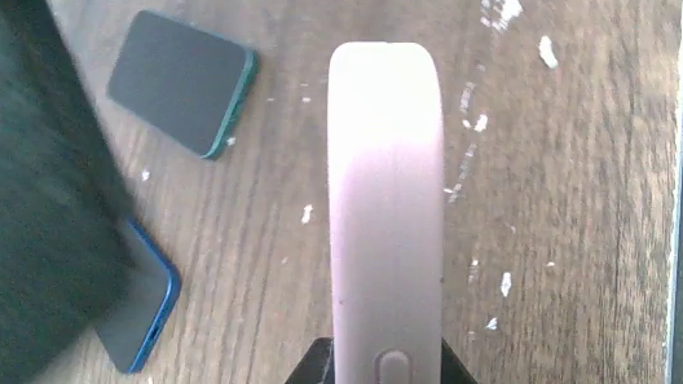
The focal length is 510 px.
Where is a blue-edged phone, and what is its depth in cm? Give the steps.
Pixel: (153, 313)
Opposite edges: (121, 371), (156, 242)
Size in the image = √((156 − 121)² + (371 − 242)²) = 134 px
True size ≈ 7.8 cm
Distance from the camera = focal length × true size / size in the image = 510 × 7.8 / 134 = 29.7 cm
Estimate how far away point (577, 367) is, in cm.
16.7
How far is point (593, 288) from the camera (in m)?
0.169
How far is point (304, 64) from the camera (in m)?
0.272
